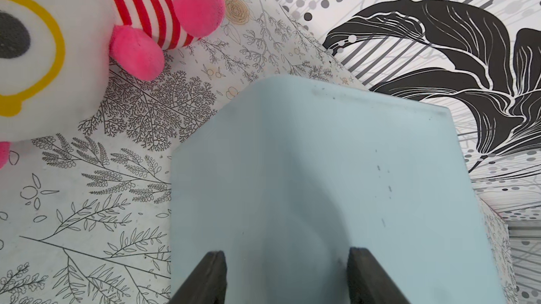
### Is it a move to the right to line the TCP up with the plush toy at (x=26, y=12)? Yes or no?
No.

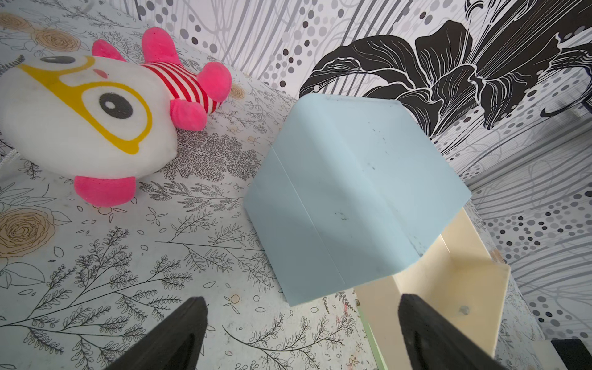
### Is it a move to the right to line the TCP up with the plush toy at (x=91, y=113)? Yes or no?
No.

